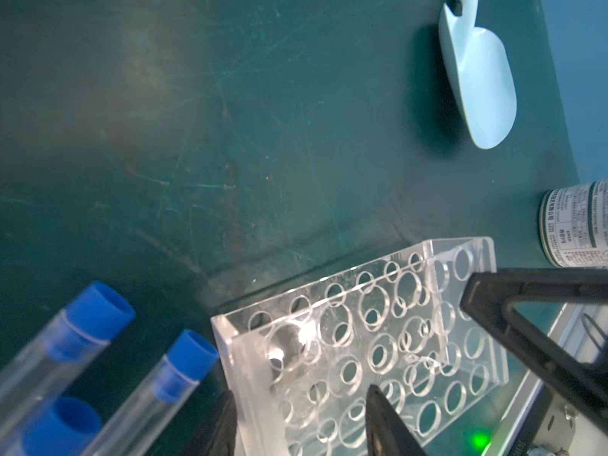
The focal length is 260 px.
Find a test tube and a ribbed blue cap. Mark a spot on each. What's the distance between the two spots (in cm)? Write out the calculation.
Test tube: at (23, 390), depth ≈ 7.4 cm
Ribbed blue cap: at (99, 312), depth ≈ 7.7 cm
Offset in the image plane ≈ 2.9 cm
Depth offset = 7.7 − 7.4 = 0.3 cm
Straight-line distance = √(offset in the image plane² + depth offset²) = √(2.9² + 0.3²) = 2.9 cm
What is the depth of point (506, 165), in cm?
20.7
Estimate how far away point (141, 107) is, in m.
0.09
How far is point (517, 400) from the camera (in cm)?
21.8
